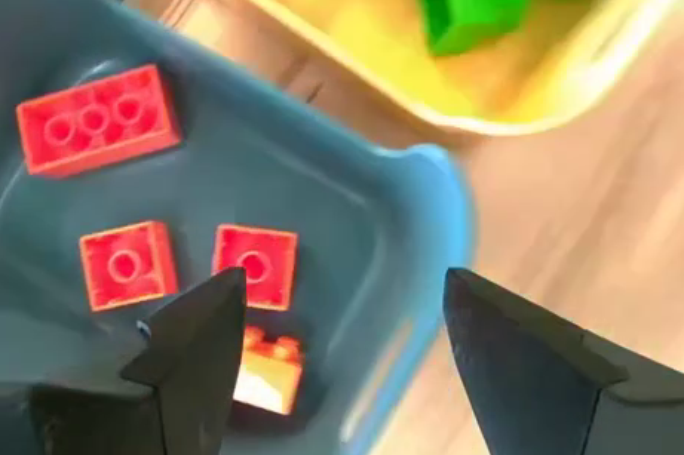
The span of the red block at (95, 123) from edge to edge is 3.6 cm.
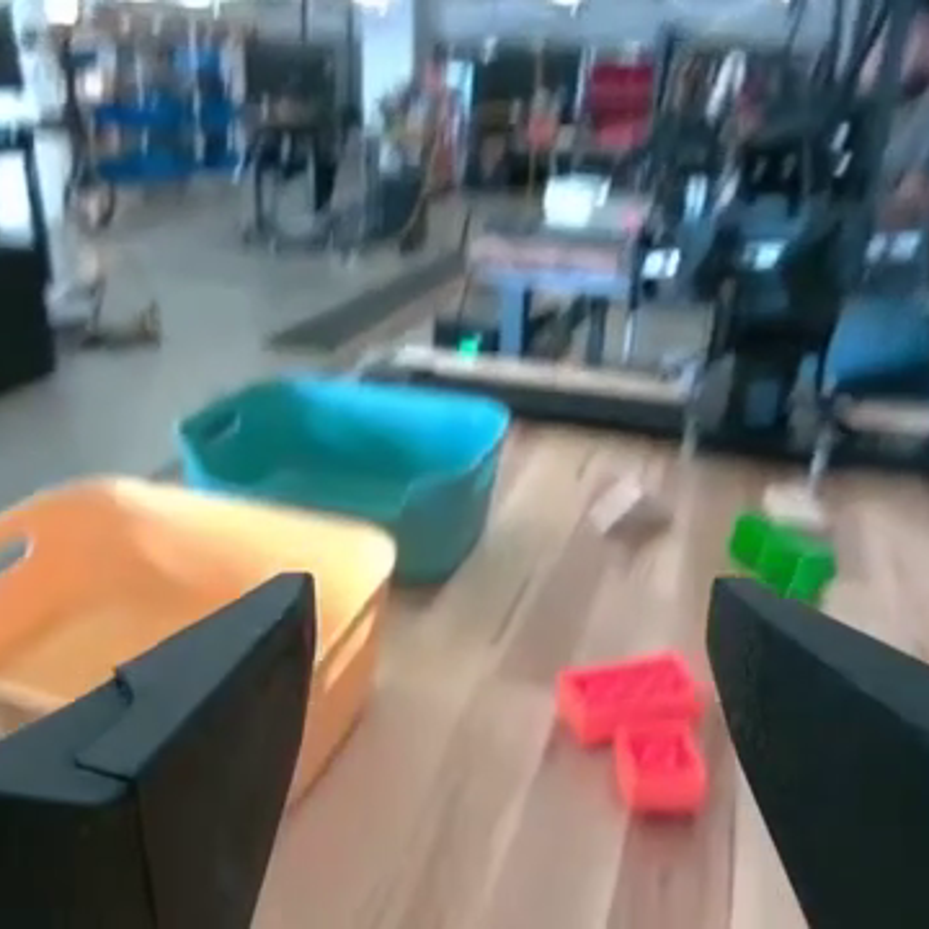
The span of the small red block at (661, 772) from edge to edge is 3.8 cm.
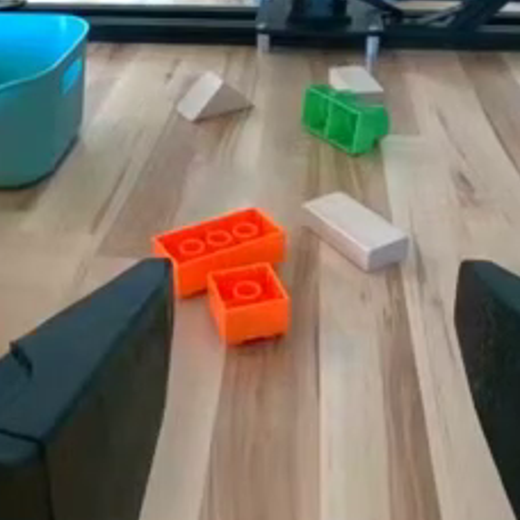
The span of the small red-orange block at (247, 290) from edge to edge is 3.7 cm.
